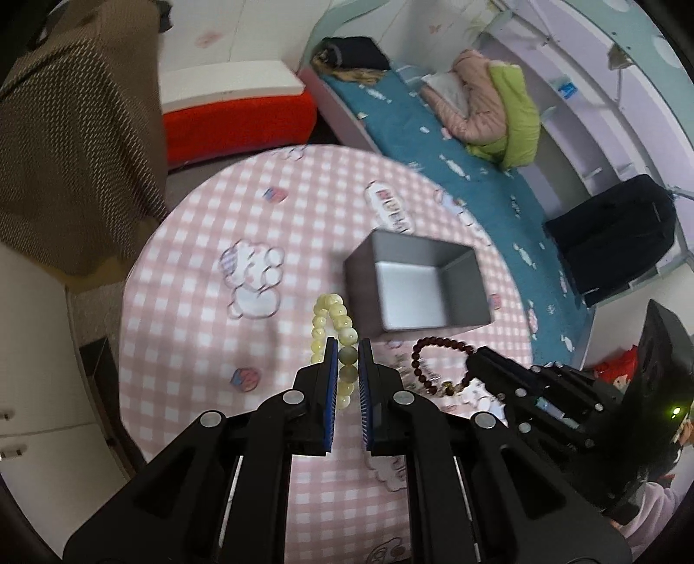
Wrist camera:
Operator: Estimate how far from the lens the spot at pixel (493, 93) is. Round it.
Robot: 93 cm
Operator: Could you estimate how far the pink checked tablecloth at (195, 347) is from the camera? Round it.
Robot: 20 cm
